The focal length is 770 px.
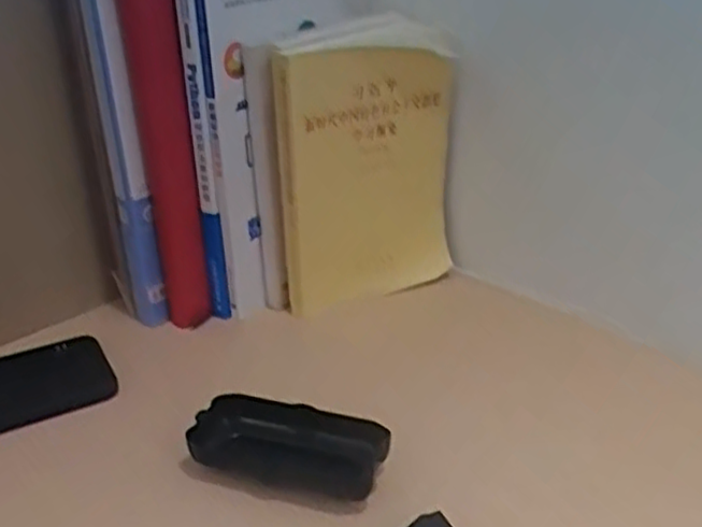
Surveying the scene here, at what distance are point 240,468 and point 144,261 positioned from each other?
0.197 meters

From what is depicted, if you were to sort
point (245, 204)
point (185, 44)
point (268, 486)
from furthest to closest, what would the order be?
point (245, 204) > point (185, 44) > point (268, 486)

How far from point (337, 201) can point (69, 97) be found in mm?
210

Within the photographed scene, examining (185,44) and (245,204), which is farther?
(245,204)

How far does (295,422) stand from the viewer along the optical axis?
1.520 feet

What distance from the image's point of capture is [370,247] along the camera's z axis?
0.615m

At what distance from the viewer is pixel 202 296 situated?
58.5 cm

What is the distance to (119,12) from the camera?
50.6 cm

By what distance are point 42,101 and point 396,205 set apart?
0.888ft

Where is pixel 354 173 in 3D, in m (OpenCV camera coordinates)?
(0.002, -0.067, 0.577)

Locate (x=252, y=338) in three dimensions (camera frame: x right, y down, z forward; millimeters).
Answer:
(-73, 55, 568)

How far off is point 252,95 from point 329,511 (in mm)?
288

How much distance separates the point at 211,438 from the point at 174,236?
0.176m

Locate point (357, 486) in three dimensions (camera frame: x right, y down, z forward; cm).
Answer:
(0.3, 12.1, 42.1)

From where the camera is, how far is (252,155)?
56.2cm

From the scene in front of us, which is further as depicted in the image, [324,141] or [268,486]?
[324,141]

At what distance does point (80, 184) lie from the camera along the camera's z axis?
590mm

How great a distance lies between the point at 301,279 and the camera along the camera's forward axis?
59.0cm

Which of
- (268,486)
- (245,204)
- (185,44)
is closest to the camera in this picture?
(268,486)

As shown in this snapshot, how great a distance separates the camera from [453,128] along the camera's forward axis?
1.988ft

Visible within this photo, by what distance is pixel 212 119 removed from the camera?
0.537m

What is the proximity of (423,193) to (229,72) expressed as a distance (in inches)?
7.19
